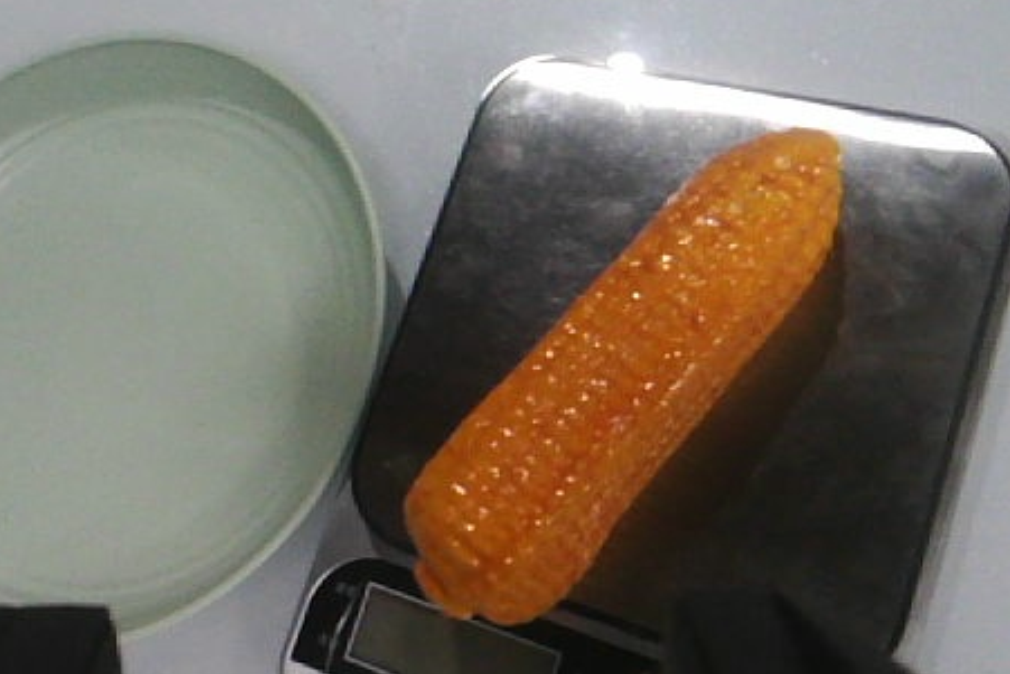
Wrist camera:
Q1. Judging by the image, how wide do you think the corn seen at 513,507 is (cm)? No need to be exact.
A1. 4

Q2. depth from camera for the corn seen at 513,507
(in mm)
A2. 238

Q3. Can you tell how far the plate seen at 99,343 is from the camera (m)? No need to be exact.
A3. 0.36

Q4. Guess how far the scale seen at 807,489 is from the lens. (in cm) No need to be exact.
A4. 26

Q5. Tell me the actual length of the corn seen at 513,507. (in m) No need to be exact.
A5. 0.14

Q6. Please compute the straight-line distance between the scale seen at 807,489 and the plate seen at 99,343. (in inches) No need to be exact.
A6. 9

